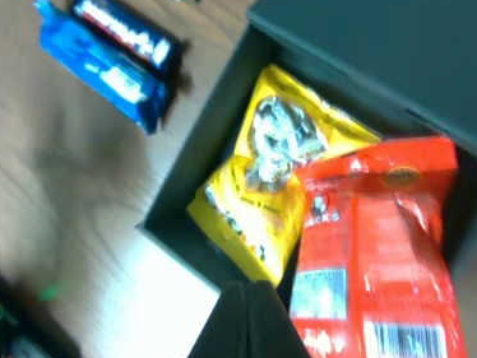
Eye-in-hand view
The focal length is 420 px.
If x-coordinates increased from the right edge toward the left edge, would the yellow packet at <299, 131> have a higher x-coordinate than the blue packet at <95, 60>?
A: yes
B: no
B

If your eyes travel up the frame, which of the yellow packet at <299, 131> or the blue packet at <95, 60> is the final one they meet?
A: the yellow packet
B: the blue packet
B

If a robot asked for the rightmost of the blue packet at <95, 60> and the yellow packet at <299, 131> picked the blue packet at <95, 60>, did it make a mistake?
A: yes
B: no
A

